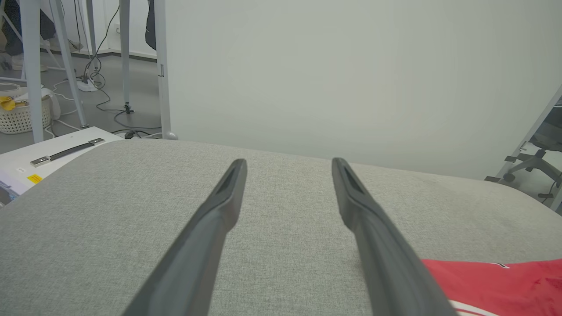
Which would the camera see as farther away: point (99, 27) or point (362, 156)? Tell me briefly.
Point (99, 27) is the farther one.
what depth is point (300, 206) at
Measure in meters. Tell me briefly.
Maybe 0.309 m.
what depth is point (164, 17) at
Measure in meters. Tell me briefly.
The camera is 0.456 m from point (164, 17).
